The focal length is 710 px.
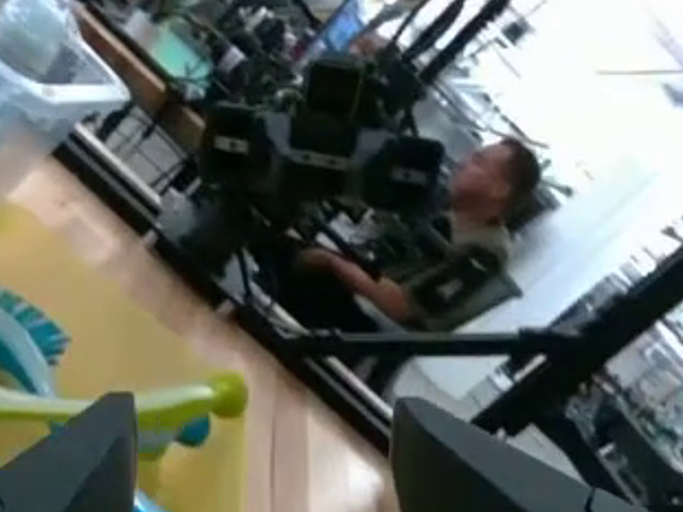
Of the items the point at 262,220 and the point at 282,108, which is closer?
the point at 282,108

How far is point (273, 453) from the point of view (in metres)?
0.57

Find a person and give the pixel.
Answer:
(497, 185)

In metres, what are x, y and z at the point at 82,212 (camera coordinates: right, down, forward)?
(-0.245, -0.043, 0.648)

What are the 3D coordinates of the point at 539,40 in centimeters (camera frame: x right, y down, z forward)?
(112.7, -125.4, 453.7)

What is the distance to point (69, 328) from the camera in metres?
0.41

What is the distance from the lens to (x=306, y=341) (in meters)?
0.79

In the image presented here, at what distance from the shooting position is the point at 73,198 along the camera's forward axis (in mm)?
651

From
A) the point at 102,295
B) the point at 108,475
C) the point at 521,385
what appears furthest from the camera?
the point at 521,385

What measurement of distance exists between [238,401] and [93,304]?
10.4 centimetres

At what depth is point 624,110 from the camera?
445.4 centimetres

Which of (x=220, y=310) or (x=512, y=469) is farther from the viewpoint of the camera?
(x=220, y=310)

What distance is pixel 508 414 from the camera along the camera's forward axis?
82.8 cm

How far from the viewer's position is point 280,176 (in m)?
0.57

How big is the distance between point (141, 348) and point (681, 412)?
4.06 metres

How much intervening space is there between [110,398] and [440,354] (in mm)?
718

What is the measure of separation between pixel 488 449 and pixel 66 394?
1.160ft

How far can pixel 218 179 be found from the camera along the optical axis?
59.3cm
